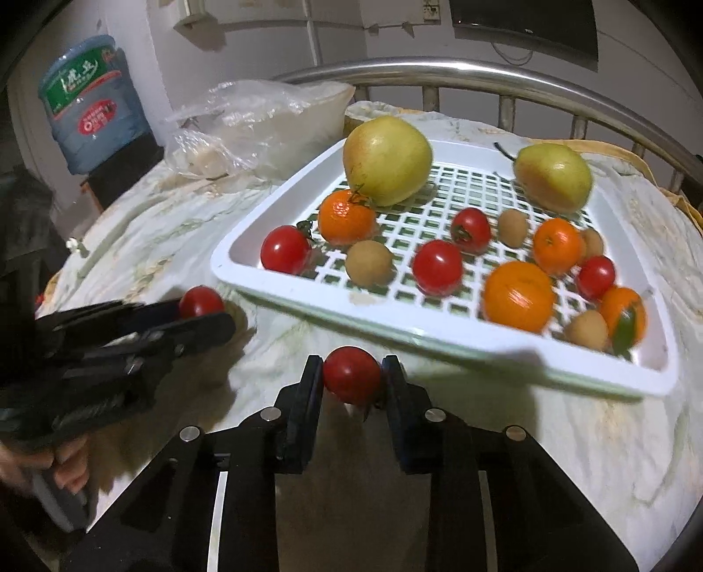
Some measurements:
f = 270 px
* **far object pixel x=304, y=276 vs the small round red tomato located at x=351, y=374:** pixel x=304, y=276
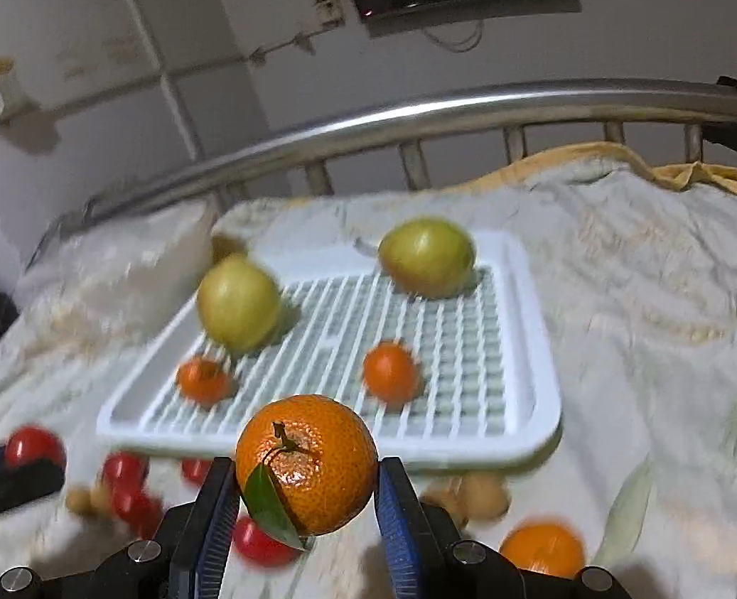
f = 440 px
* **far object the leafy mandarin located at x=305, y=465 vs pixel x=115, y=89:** pixel x=115, y=89
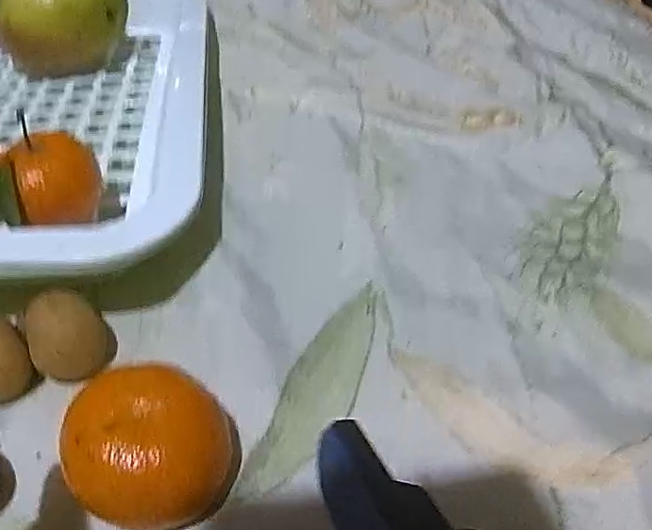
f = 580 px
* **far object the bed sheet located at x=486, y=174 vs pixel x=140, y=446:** the bed sheet located at x=486, y=174
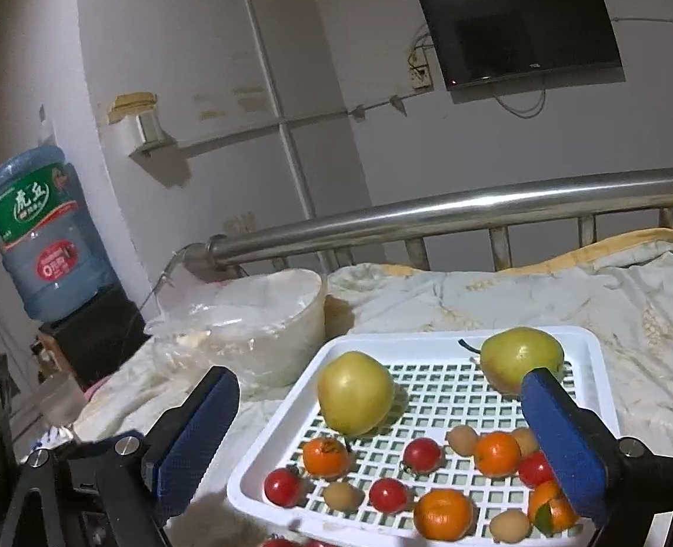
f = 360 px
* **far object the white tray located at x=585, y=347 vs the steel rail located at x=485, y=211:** the steel rail
